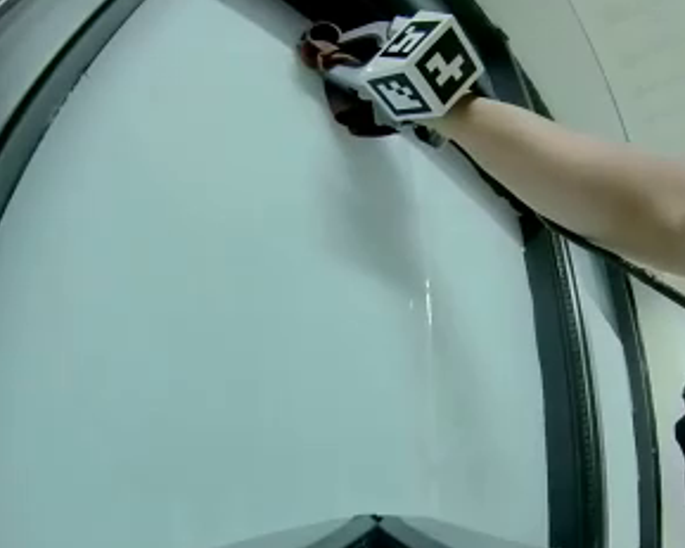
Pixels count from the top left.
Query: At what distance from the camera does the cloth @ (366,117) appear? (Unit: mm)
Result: 432 mm
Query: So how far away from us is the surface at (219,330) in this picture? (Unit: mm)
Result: 257 mm
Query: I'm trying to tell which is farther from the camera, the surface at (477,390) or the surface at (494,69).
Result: the surface at (494,69)
